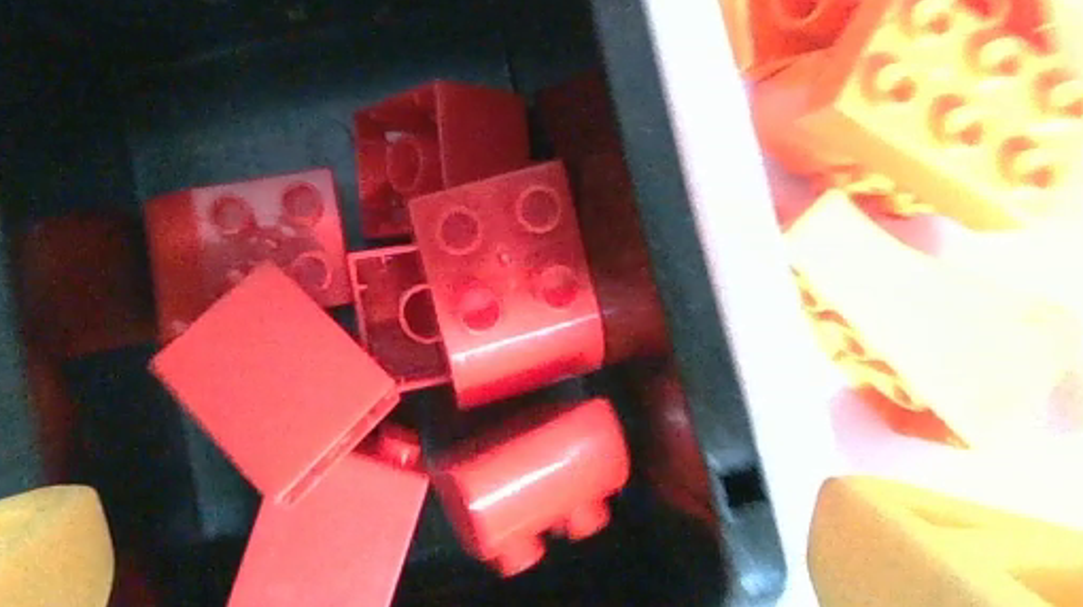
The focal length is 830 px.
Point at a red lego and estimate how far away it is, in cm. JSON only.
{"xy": [500, 238], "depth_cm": 16.4}
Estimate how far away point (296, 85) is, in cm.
20.7
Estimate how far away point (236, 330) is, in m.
0.163
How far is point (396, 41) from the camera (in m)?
0.209
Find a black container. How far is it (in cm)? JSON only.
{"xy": [141, 30], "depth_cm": 18.3}
